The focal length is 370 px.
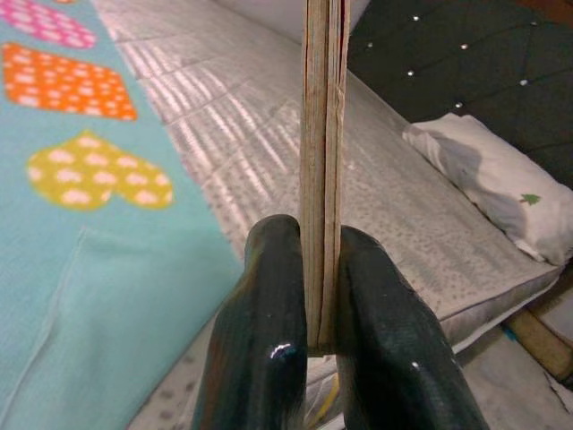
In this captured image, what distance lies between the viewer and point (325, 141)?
0.258 feet

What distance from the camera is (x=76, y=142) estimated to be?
369 millimetres

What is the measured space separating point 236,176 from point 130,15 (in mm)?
511

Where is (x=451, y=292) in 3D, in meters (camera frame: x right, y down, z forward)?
(0.251, 0.122, 0.565)

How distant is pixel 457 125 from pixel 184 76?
3.111 feet

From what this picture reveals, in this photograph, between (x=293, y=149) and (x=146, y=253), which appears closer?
(x=146, y=253)

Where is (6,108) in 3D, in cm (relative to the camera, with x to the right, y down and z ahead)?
(-27.9, -10.4, 35.3)

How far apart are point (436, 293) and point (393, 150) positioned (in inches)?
23.77

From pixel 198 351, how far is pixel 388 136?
1023 millimetres

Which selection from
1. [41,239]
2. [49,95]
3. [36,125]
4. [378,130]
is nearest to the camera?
[41,239]

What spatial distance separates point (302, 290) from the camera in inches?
2.63

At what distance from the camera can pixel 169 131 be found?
484 millimetres

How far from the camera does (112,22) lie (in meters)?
0.664

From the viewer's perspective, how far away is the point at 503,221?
1.033 meters

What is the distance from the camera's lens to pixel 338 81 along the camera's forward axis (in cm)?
7.9

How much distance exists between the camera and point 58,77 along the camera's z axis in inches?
17.34

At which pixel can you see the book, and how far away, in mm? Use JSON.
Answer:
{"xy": [322, 133], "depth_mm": 79}

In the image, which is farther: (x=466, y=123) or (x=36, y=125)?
(x=466, y=123)
